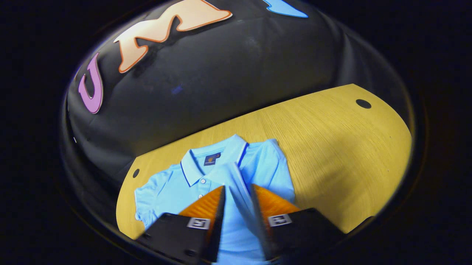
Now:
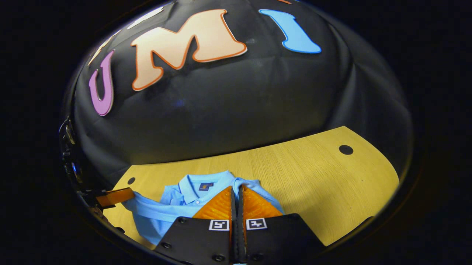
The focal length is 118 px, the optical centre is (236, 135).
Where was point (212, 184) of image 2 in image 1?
[219, 154]
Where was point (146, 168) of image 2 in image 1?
[149, 156]
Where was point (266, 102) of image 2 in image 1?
[264, 55]
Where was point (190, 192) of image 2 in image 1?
[194, 170]
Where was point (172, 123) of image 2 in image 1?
[165, 95]
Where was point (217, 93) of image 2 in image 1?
[207, 53]
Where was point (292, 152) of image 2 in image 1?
[307, 107]
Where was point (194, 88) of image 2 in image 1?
[182, 53]
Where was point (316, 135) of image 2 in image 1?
[326, 91]
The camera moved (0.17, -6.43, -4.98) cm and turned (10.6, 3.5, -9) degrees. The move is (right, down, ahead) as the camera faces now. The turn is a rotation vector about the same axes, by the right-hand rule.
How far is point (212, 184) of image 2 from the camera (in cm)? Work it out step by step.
Same point in image 1: (219, 154)
Lens distortion: too large to triangulate
Estimated depth ~ 28.8 cm
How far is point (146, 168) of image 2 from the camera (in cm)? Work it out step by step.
Same point in image 1: (149, 156)
Lens distortion: too large to triangulate
Estimated depth ~ 40.1 cm
